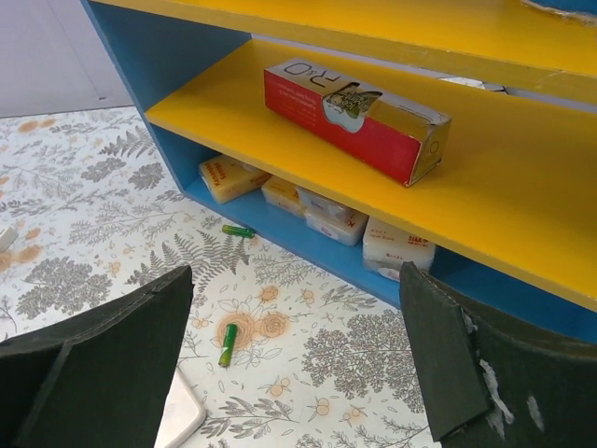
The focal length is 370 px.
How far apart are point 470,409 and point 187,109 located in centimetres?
41.1

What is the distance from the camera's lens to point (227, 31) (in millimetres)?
471

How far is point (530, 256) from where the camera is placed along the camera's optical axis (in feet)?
0.821

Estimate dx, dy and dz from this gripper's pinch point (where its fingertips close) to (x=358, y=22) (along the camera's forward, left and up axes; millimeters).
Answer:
(61, -36, 138)

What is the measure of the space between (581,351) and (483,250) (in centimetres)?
20.7

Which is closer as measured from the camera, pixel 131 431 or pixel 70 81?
pixel 131 431

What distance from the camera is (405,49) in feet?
0.626

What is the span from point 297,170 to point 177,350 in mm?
225

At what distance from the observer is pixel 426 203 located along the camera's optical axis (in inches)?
11.42

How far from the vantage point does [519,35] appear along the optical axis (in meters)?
0.180

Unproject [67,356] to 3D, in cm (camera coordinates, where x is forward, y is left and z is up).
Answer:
(6.9, 4.4, -2.4)

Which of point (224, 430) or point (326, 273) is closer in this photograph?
point (224, 430)

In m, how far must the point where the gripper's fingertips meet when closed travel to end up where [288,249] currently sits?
0.300

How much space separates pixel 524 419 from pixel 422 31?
192 millimetres

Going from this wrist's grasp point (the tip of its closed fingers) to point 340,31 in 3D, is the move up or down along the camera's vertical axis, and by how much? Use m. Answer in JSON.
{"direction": "up", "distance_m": 0.130}

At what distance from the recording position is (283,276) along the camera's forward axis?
43.0 cm

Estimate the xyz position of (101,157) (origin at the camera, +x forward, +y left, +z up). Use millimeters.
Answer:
(624, 339, 121)

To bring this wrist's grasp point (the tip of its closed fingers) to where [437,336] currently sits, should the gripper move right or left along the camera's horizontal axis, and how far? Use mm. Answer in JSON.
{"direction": "right", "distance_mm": 42}

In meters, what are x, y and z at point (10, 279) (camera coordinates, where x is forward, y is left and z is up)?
(0.477, 0.379, -0.068)

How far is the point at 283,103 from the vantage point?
1.200 feet

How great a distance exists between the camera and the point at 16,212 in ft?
1.837

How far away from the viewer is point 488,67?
0.567 ft

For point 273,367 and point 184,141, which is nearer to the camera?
point 273,367

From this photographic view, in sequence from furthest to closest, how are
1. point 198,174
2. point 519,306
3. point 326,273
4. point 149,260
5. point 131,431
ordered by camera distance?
1. point 198,174
2. point 149,260
3. point 326,273
4. point 519,306
5. point 131,431

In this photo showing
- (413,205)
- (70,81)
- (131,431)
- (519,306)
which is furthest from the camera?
(70,81)

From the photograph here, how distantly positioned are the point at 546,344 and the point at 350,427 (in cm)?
29.4

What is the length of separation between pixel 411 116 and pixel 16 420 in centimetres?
29.2
